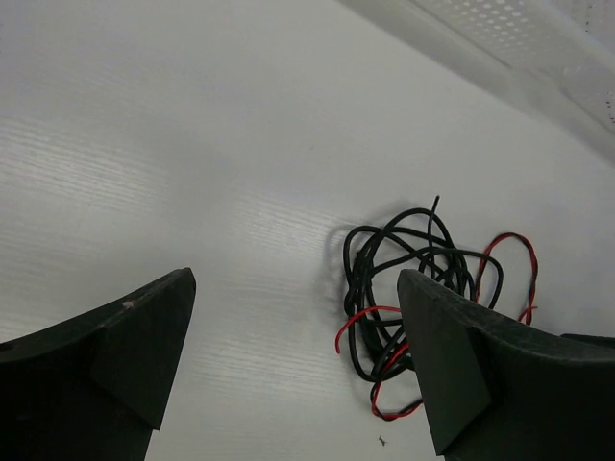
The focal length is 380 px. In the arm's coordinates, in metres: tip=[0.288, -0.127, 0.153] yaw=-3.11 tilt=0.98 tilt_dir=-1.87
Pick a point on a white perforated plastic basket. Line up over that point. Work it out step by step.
White perforated plastic basket: at (558, 40)
Where the gripper would land: (218, 261)
Gap right in the image ≈ 0.267 m
Gap up in the image ≈ 0.182 m
Image right, in the arm's axes = (cos(yaw), sin(yaw)) = (cos(-3.11), sin(-3.11)) = (-1.000, -0.032)
Image up, in the arm's axes = (-sin(yaw), cos(yaw)) = (0.032, -1.000)
Move = gap right × image right + gap up × image up = 0.267 × (-1.000, -0.032) + 0.182 × (0.032, -1.000) = (-0.261, -0.191) m
New position = tip + move = (0.288, -0.127) + (-0.261, -0.191) = (0.027, -0.318) m
Distance to move = √((-0.261)² + (-0.191)²) = 0.323 m
Already lined up (within 0.02 m)? 0.323 ≥ 0.02, so no
